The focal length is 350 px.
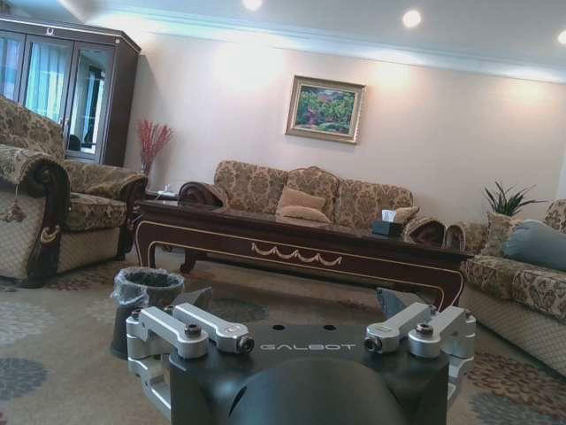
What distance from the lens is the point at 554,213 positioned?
253.4 cm

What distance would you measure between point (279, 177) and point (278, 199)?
24.3cm

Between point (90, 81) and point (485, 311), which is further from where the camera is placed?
point (90, 81)

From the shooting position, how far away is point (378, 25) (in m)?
3.543

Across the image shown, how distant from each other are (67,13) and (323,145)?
3.241m

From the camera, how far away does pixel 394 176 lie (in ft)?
12.592

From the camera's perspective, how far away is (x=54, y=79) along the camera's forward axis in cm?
369.3

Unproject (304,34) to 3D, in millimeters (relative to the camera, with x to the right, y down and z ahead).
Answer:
(293, -2035, 3871)

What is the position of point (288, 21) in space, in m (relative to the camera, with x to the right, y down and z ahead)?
(0.110, -2.099, 3.734)

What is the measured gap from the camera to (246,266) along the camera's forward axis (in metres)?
2.913

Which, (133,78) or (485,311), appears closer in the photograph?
(485,311)

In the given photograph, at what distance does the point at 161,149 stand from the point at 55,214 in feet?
7.756

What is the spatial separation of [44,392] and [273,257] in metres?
1.067

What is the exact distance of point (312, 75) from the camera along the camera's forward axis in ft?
12.732

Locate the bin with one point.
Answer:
(141, 305)

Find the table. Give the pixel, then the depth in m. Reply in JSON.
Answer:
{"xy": [292, 239], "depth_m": 1.758}

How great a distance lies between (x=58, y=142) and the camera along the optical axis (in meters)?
2.568

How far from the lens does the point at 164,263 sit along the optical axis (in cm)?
270.8
